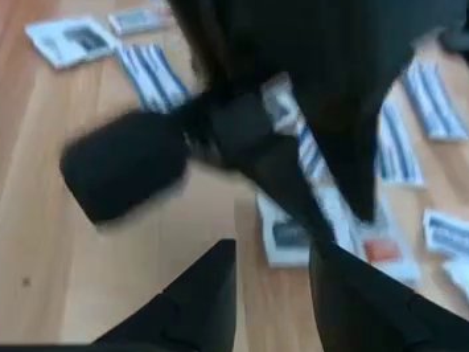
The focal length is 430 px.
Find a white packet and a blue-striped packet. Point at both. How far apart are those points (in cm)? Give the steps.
White packet: pixel (73, 41), depth ≈ 32.8 cm
Blue-striped packet: pixel (159, 85), depth ≈ 31.2 cm
Difference in the image plane ≈ 7.9 cm
Depth difference = 32.8 - 31.2 = 1.6 cm
Distance = sqrt(difference in the image plane^2 + depth difference^2) = sqrt(7.9^2 + 1.6^2) = 8.1 cm
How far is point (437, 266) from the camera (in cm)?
25.1
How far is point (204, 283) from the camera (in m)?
0.078
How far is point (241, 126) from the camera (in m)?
0.162
